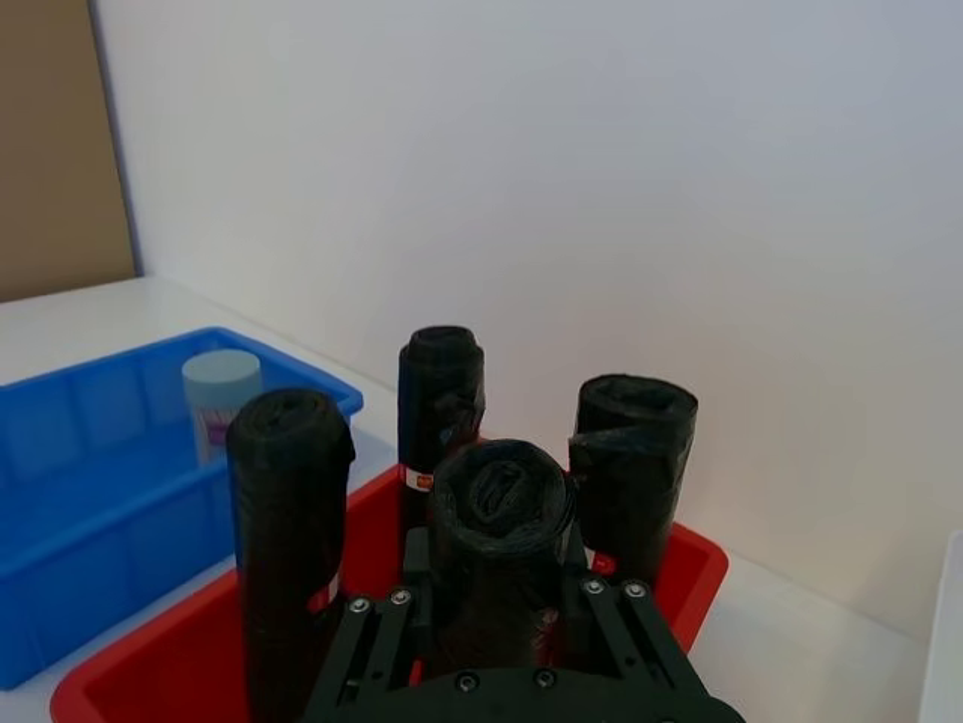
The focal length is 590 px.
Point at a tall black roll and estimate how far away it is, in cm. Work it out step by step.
Position in the image: (289, 440)
Edges: (238, 560), (341, 551)
Size in the image = sqrt((341 - 238)^2 + (560 - 551)^2) = 103 px
Actual size: about 3.6 cm
Depth = focal length * actual size / size in the image = 590 * 3.6 / 103 = 20.6 cm
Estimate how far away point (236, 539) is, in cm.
21.2
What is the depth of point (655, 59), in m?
0.33
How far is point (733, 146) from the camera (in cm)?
31.9
